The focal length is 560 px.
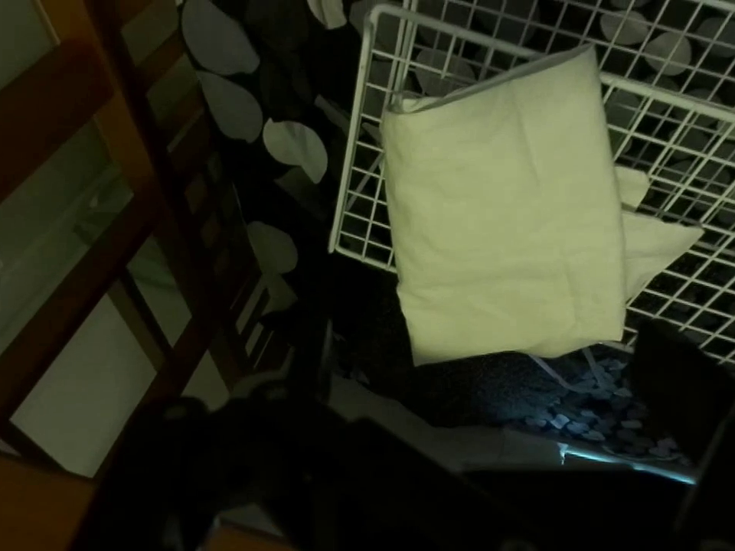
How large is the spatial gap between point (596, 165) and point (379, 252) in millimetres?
260

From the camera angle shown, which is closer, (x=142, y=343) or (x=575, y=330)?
(x=575, y=330)

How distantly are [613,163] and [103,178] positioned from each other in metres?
0.93

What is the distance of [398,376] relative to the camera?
1157mm

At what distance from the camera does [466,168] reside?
0.39m

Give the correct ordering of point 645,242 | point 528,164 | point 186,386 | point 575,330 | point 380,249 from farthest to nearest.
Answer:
point 186,386 → point 380,249 → point 575,330 → point 645,242 → point 528,164

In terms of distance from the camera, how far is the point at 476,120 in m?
0.36

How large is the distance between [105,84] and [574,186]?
75.9 cm

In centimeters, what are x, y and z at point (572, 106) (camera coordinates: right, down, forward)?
(12.7, -10.5, 34.9)

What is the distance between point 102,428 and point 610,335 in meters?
0.97

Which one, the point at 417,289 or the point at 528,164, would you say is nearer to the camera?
the point at 528,164

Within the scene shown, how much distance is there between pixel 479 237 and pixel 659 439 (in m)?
1.06

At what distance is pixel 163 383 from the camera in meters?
1.18

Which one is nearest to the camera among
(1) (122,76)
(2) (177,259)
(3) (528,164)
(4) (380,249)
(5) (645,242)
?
(3) (528,164)

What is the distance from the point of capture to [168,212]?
3.413 ft

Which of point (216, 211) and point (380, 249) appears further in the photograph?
point (216, 211)

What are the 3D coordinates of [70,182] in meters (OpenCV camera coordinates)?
(-0.510, -0.160, 0.972)

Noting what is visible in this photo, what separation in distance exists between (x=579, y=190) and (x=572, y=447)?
116.6 centimetres

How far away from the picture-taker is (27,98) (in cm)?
76.3

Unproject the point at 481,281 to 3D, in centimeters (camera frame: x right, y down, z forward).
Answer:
(9.3, 0.5, 45.8)

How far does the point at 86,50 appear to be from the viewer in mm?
831

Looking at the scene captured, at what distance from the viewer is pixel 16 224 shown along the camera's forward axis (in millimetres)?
885

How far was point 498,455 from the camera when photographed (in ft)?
4.78
